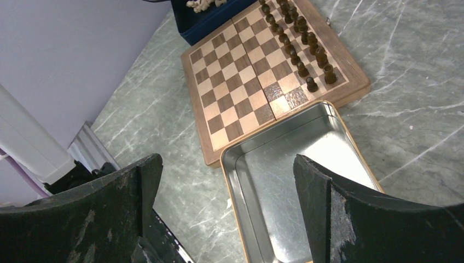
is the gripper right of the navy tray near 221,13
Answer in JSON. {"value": true}
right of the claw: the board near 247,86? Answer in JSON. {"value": true}
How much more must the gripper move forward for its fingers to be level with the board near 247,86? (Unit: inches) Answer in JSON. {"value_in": 10.0}
